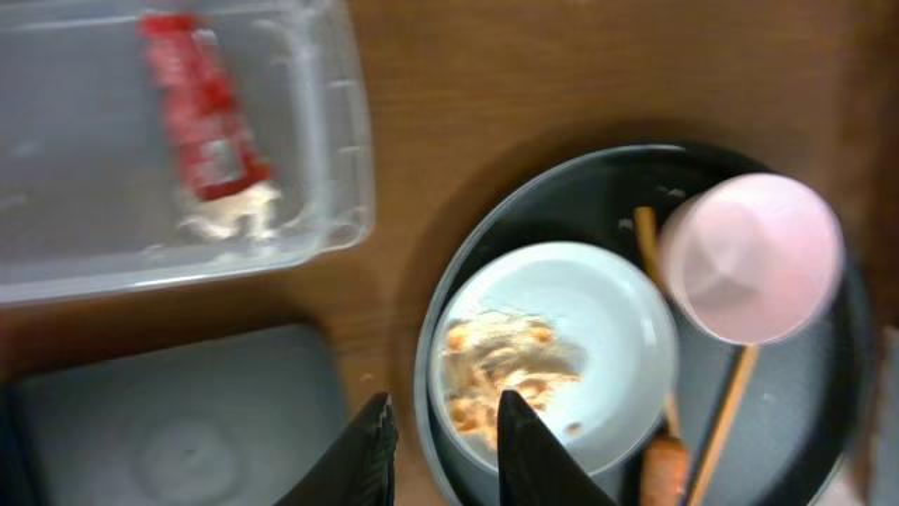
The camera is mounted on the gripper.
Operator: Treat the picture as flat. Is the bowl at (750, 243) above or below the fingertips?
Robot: above
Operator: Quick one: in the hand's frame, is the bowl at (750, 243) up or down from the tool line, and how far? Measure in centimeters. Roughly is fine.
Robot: down by 8 cm
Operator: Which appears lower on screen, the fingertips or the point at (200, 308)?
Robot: the fingertips
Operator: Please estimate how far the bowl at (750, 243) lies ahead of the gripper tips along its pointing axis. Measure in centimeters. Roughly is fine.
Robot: 26 cm
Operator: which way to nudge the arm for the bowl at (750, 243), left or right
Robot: right
